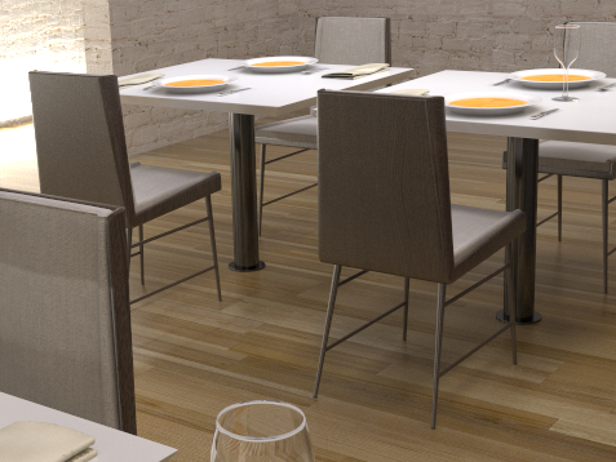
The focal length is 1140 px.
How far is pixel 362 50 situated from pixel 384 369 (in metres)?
1.93

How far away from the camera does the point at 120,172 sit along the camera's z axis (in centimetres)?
365

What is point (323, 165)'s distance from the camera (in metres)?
3.19

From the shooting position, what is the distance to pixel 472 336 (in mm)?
3844

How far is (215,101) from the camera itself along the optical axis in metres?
3.90

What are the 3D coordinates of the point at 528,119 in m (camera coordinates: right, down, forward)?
(0.64, -0.33, 3.41)

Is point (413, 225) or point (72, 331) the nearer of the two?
point (72, 331)

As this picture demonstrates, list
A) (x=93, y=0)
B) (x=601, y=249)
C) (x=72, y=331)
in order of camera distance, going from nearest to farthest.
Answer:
(x=72, y=331)
(x=601, y=249)
(x=93, y=0)

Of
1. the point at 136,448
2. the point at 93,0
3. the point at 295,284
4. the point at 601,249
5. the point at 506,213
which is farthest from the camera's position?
the point at 93,0

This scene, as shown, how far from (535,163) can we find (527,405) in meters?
0.88

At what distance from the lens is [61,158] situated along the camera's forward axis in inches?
148

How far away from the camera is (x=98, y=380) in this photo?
1.98m

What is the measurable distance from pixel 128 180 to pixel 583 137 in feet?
4.60

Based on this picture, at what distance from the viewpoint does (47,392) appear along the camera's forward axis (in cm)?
204

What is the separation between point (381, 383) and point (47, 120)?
1.39 metres

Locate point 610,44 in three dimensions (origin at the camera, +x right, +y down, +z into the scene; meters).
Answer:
(1.14, -0.71, 4.49)

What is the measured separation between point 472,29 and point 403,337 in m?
4.00

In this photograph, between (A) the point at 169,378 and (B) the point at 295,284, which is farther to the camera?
(B) the point at 295,284

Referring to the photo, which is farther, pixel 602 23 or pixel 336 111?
pixel 602 23

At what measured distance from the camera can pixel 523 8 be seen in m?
7.17

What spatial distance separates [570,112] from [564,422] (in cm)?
92

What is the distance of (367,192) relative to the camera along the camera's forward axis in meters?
3.15

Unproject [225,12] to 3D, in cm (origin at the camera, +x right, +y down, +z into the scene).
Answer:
(-53, -141, 735)
